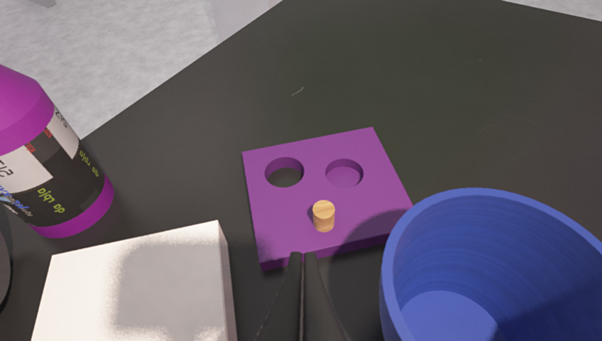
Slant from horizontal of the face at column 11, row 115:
58°
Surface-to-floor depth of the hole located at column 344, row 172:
9 mm
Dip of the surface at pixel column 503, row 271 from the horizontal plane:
79°
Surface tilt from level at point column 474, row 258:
79°
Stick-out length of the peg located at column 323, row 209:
16 mm
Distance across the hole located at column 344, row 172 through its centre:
28 mm
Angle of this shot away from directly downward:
40°
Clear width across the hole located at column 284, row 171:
29 mm
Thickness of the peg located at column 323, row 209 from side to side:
13 mm
